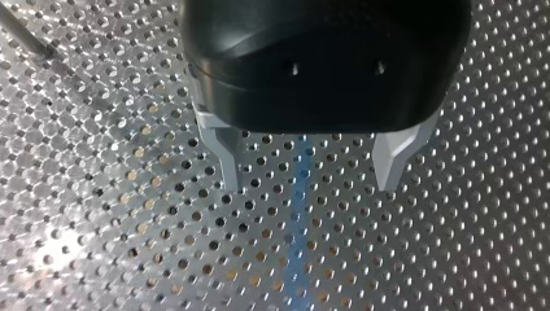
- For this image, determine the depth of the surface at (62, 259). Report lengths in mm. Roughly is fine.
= 308
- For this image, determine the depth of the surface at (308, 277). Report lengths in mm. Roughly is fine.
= 333
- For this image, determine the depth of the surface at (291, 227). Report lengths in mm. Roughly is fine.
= 337
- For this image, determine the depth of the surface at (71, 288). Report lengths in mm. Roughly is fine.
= 307
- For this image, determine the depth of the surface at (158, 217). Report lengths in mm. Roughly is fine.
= 324
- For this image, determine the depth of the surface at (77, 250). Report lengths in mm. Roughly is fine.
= 310
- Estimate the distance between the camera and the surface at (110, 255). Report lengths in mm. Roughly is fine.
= 313
